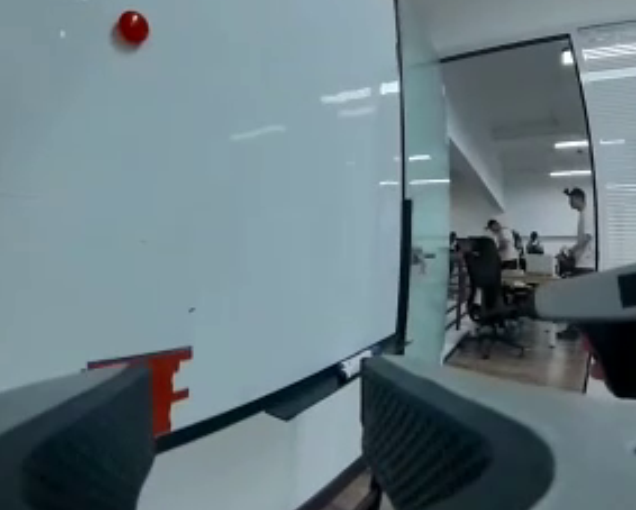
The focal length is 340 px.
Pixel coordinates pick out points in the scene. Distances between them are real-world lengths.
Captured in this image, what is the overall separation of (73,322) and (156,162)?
0.495ft

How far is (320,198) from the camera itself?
0.492 meters

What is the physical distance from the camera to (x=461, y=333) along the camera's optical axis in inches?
148.13

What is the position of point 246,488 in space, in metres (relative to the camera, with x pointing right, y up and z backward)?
(-0.178, -0.662, -0.865)

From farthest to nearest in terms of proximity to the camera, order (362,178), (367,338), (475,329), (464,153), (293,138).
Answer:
1. (475,329)
2. (464,153)
3. (367,338)
4. (362,178)
5. (293,138)

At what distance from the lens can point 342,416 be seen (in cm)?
129.0

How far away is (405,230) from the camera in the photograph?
2.670 feet

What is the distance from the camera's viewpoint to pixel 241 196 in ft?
1.182

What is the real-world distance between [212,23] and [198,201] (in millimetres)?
196

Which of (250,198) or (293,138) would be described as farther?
(293,138)

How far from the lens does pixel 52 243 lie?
20.1 cm

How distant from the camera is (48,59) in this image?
0.174m

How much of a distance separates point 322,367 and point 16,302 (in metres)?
0.429

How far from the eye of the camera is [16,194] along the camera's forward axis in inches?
6.88

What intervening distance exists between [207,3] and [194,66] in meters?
0.082

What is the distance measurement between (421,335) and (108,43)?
1734 millimetres

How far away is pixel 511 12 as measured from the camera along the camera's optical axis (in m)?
1.833

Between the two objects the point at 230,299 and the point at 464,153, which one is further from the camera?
the point at 464,153

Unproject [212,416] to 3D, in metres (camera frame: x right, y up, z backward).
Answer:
(-0.109, -0.179, -0.347)

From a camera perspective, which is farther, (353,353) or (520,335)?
(520,335)

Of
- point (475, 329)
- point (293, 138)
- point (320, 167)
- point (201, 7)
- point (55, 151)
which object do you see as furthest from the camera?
point (475, 329)

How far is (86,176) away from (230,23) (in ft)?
0.794

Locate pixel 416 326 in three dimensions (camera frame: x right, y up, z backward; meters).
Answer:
(0.470, -0.345, -1.625)
